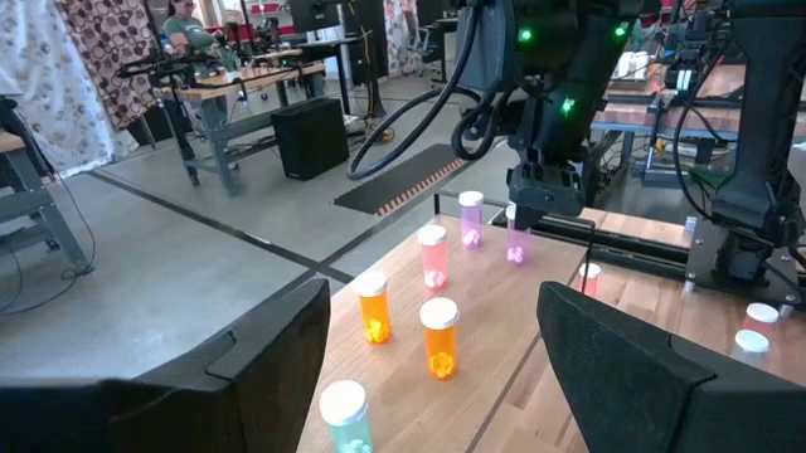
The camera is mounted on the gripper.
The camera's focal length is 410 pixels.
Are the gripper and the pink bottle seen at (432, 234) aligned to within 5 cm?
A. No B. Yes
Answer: A
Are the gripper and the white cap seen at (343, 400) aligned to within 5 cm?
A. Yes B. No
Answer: B
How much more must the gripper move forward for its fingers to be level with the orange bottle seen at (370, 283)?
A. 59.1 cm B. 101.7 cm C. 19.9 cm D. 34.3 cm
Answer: C
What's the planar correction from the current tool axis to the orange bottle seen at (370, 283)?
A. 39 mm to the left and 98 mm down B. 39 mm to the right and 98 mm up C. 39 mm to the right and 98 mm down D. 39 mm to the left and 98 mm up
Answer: A
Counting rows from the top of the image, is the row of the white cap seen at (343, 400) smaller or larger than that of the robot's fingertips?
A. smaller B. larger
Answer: B
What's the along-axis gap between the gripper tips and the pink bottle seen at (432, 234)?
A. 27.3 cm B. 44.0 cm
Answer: A
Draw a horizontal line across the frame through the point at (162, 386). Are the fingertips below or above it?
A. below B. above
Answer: B
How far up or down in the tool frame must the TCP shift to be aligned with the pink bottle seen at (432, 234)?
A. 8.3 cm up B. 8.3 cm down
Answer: B
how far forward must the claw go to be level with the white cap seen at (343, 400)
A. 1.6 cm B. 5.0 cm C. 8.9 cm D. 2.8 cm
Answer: C
